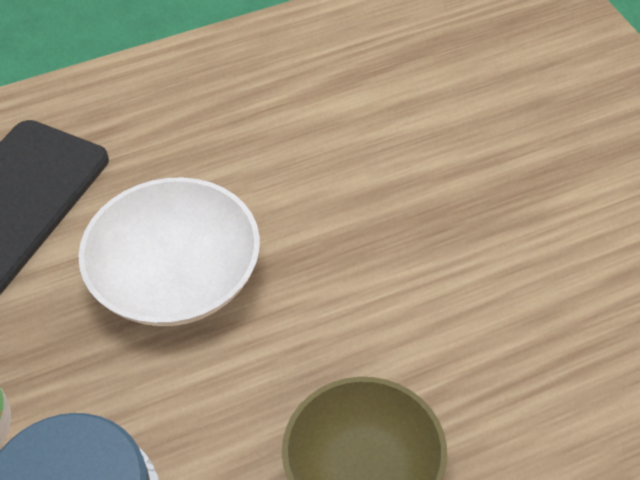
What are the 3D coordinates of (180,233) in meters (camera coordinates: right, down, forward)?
(-0.083, -0.004, 0.604)

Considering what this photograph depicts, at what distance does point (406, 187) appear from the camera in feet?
2.062

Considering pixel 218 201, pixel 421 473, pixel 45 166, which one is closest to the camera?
pixel 421 473

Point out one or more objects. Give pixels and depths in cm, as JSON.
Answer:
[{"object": "bowl", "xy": [169, 251], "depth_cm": 59.7}]

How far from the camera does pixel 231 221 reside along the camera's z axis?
0.593 metres

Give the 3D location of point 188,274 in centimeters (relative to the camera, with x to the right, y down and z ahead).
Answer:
(-7.6, 2.0, 58.7)

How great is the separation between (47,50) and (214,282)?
116.9 cm

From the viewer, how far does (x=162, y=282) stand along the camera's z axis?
58.4cm

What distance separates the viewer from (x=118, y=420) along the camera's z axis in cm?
53.6

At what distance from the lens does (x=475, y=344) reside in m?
0.559

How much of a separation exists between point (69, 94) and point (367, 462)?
33.2cm

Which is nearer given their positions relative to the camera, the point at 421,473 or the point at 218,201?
the point at 421,473

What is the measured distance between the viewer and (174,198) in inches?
23.68

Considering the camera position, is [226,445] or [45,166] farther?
[45,166]

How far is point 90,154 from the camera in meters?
0.640

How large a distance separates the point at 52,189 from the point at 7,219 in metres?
0.033

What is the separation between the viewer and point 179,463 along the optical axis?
0.520m

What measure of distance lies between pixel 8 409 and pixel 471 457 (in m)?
0.243
